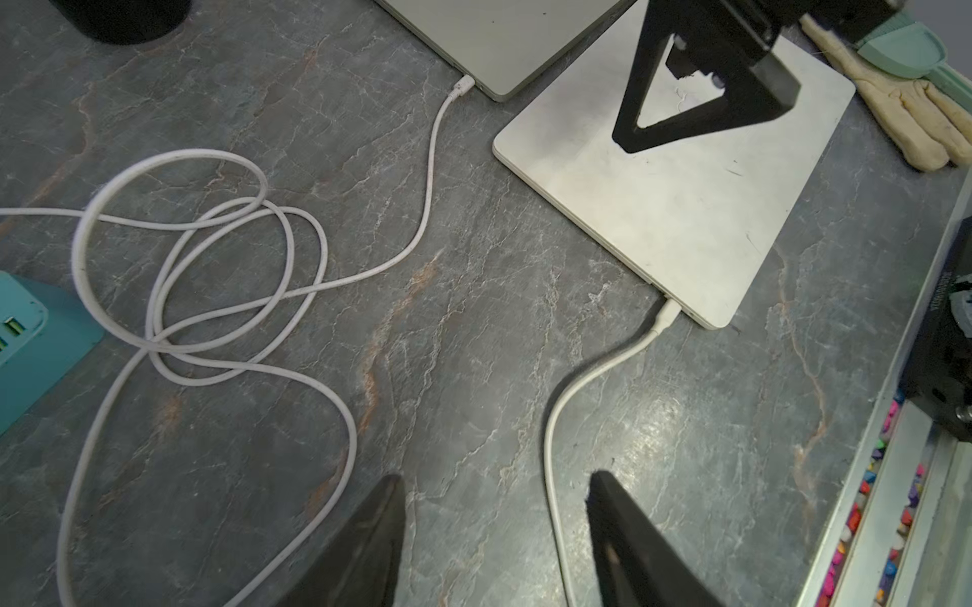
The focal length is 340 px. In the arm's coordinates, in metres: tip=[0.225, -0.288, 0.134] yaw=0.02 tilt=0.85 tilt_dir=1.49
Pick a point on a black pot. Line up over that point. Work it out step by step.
Black pot: pixel (116, 22)
Spot straight below the gripper: (469, 465)
Error right in the image ≈ -0.272 m
Error up in the image ≈ 0.293 m
Image right, in the arm's axes = (cos(yaw), sin(yaw)) = (cos(0.02), sin(0.02)) = (1.000, 0.020)
Image up, in the arm's axes = (-sin(yaw), cos(yaw)) = (-0.020, 1.000)
Move = error right × image right + error up × image up = -0.272 × (1.000, 0.020) + 0.293 × (-0.020, 1.000) = (-0.278, 0.288) m
New position = tip + move = (0.225, -0.288) + (-0.278, 0.288) = (-0.053, 0.000) m
Distance to move = √((-0.278)² + 0.288²) = 0.400 m
Lined up to begin with (within 0.02 m)? 0.400 ≥ 0.02, so no
